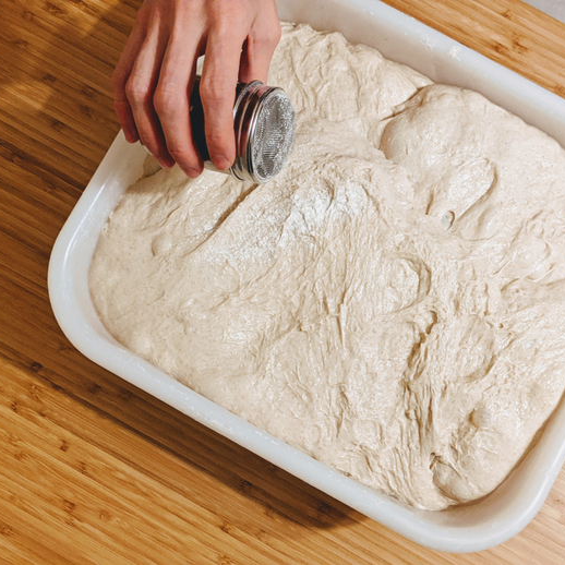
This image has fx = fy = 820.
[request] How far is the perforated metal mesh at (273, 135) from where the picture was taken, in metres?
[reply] 0.548
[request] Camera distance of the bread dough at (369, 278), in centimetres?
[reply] 59.3
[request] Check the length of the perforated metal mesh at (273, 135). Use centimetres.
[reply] 6.1
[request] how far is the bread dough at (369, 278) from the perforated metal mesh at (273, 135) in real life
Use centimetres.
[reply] 12.6
